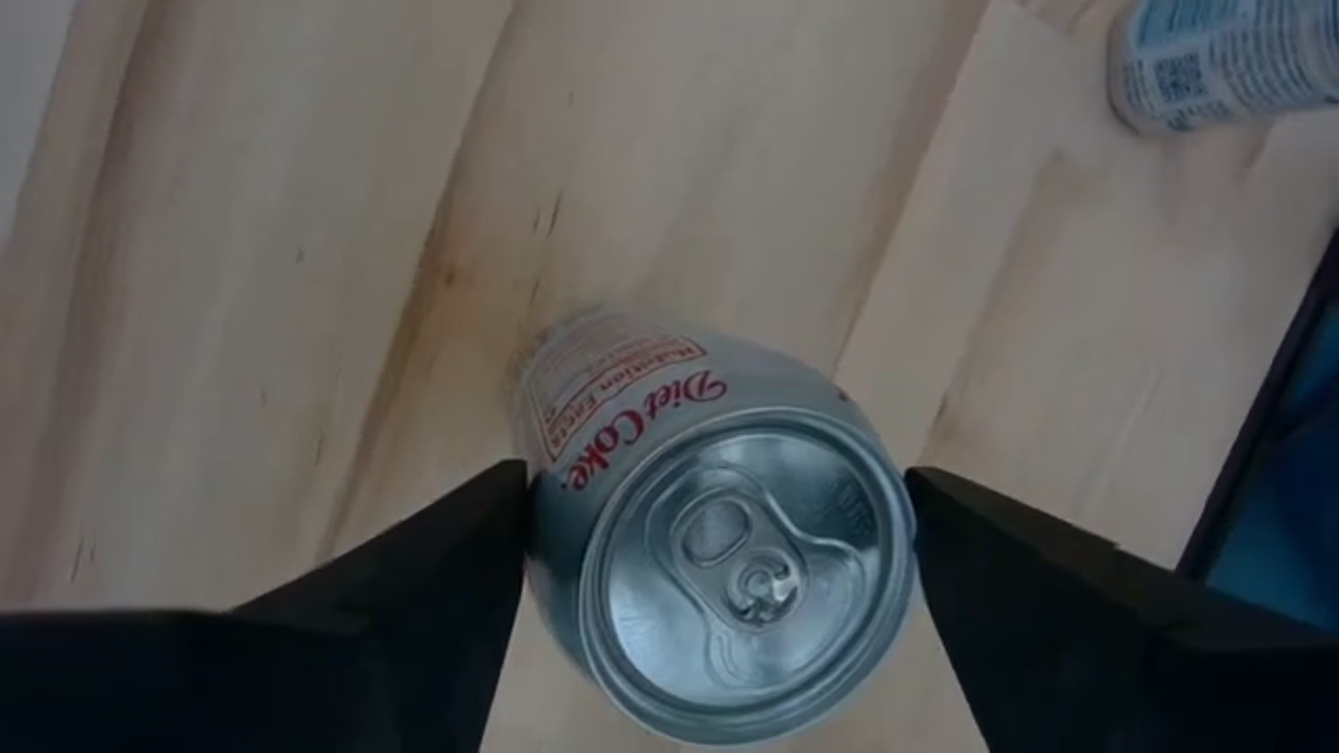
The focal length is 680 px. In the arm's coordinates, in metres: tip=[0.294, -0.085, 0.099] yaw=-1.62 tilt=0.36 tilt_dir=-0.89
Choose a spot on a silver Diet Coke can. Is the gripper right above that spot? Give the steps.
Silver Diet Coke can: pixel (733, 549)
Where the gripper would land: (736, 501)
Gap right in the image ≈ -0.003 m
Gap up in the image ≈ -0.005 m
Image right, in the arm's axes = (cos(yaw), sin(yaw)) = (cos(-1.62), sin(-1.62)) = (-0.049, -0.999)
Image up, in the arm's axes = (-sin(yaw), cos(yaw)) = (0.999, -0.049)
Move = gap right × image right + gap up × image up = -0.003 × (-0.049, -0.999) + (-0.005) × (0.999, -0.049) = (-0.005, 0.003) m
Goal = tip + move = (0.294, -0.085) + (-0.005, 0.003) = (0.289, -0.082) m
Length of the move = √((-0.005)² + 0.003²) = 0.006 m
Lined up (within 0.02 m)? 0.006 < 0.02, so yes
